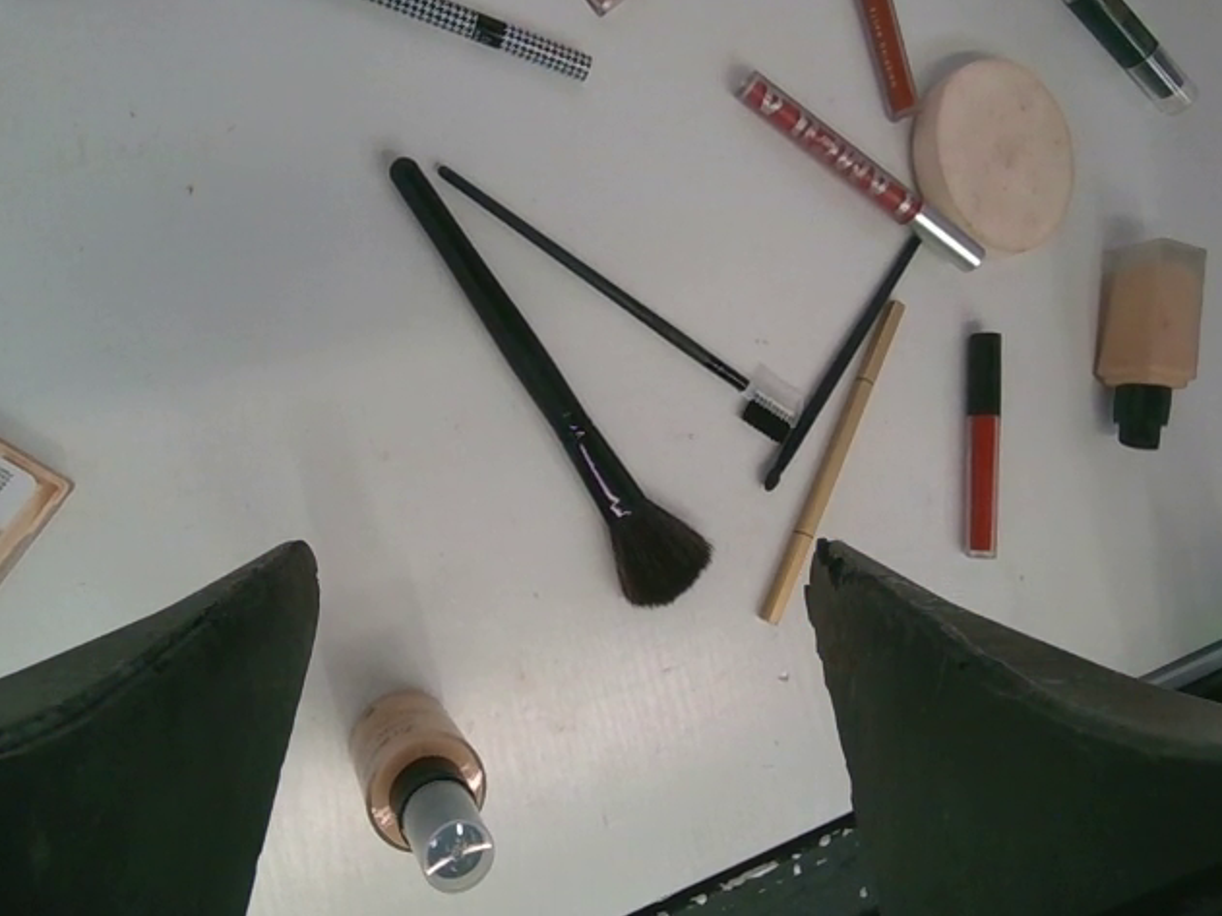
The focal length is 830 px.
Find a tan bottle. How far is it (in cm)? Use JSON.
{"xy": [1155, 272], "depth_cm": 39.4}
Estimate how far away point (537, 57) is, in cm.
30.9
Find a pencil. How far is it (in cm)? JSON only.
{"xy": [887, 322], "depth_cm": 36.6}
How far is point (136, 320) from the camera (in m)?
0.268
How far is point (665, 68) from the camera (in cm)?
33.3
